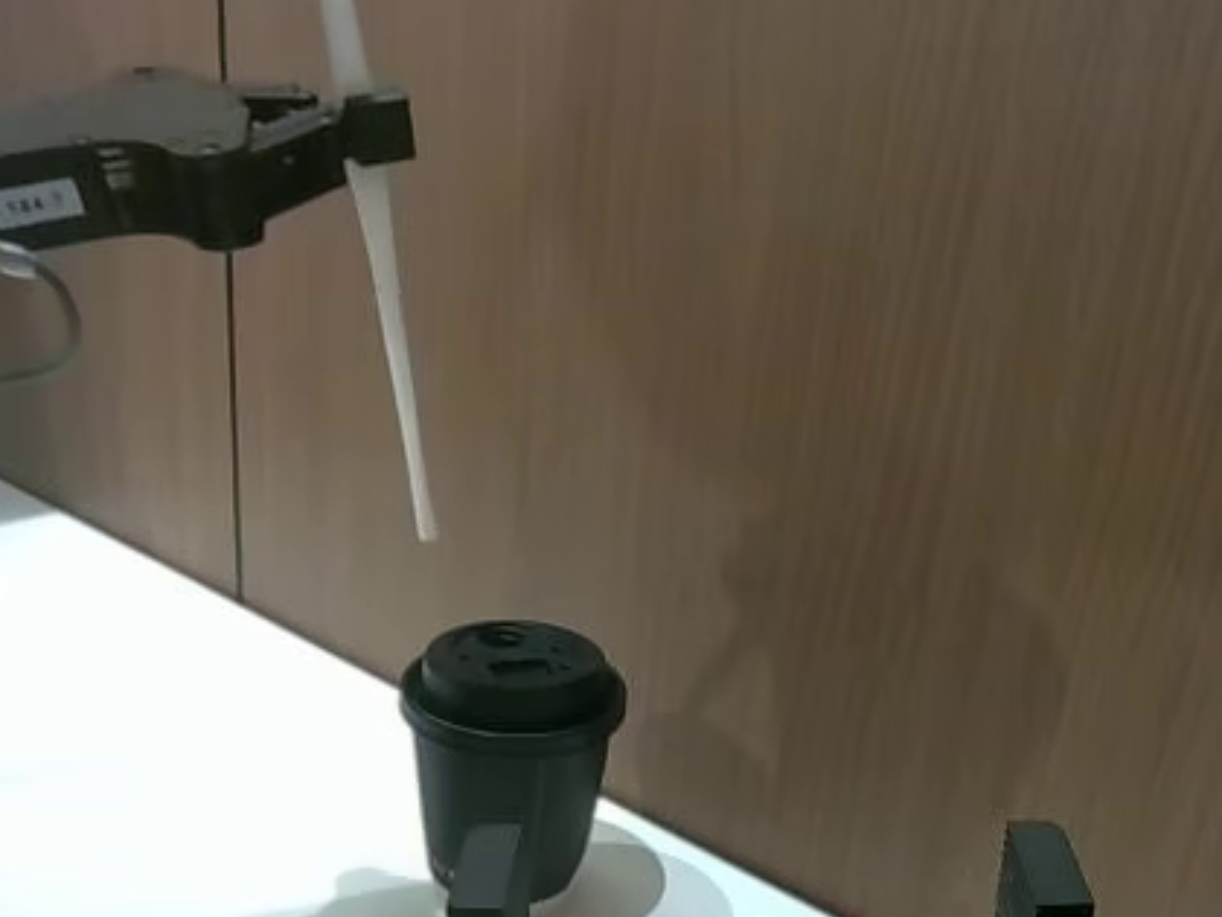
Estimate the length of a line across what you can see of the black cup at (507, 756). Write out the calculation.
Actual size ≈ 7.1 cm
Edge pixels: (418, 739), (601, 774)
Size in pixels = √((601 − 418)² + (774 − 739)²) = 186 px
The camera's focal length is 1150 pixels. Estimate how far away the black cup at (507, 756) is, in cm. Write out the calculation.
Depth = focal length × actual size ÷ size in pixels = 1150 × 7.1 ÷ 186 = 43.9 cm
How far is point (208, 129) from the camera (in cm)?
30.2
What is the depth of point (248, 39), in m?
0.580
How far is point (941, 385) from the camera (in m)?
0.405
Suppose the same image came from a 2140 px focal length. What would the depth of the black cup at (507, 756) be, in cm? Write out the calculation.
Depth = focal length × actual size ÷ size in pixels = 2140 × 7.1 ÷ 186 = 81.7 cm
